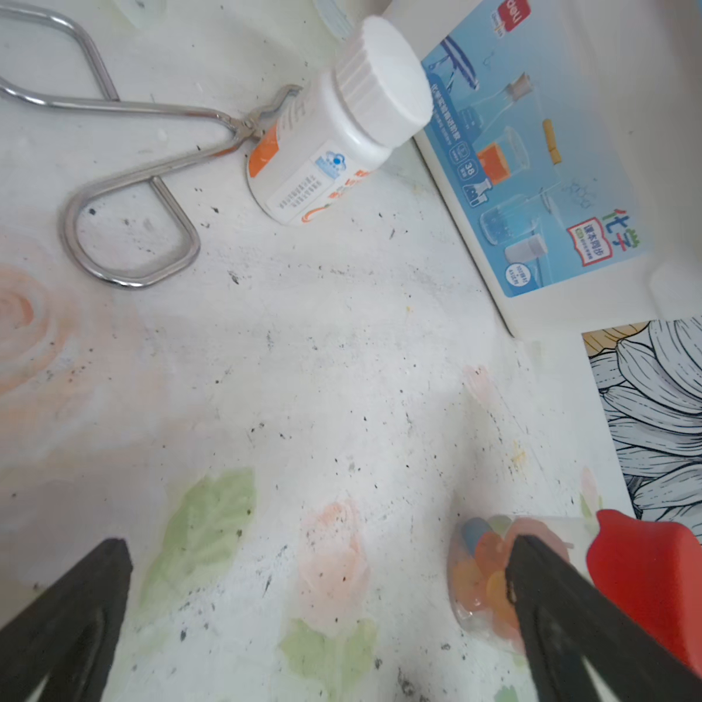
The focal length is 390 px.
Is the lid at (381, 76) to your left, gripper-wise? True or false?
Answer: False.
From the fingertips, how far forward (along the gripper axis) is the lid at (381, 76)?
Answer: Roughly 10.7 centimetres ahead of the tips.
